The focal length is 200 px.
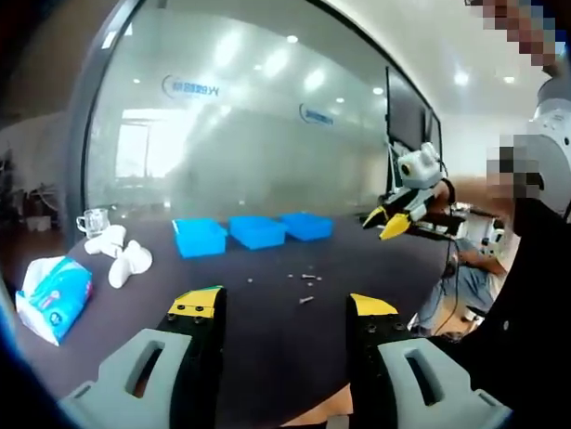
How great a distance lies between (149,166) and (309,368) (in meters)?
0.733

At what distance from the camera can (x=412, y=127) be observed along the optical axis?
34.27 inches

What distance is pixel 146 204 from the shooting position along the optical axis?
1.928 feet

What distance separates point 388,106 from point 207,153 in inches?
31.32

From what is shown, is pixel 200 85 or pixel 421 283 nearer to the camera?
pixel 421 283

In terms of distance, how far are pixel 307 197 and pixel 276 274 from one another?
2.234 feet

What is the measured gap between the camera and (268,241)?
0.510 m

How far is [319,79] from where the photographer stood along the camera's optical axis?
0.902 metres

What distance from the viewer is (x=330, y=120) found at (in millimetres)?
999

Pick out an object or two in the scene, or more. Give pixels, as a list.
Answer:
- glass cup (92, 221)
- tissue pack (52, 295)

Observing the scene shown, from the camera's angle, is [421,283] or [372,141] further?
[372,141]

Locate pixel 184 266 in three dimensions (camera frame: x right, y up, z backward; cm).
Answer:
(-20.0, -10.4, -34.5)

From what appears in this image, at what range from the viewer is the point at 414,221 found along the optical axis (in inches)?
11.07

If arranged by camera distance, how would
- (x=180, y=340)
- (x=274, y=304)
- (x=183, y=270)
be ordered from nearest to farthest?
(x=180, y=340)
(x=274, y=304)
(x=183, y=270)

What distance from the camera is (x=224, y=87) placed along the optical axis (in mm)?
651

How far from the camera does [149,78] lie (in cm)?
47.0

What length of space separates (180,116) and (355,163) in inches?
40.04

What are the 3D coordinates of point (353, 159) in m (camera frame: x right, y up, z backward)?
(0.426, 0.347, -1.157)
